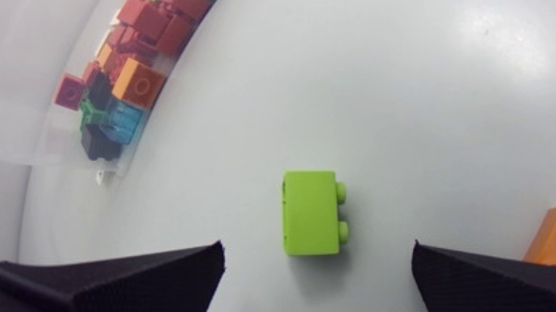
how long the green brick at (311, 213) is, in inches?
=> It comes to about 1.2 inches.
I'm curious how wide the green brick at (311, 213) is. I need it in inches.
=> Just about 0.8 inches.
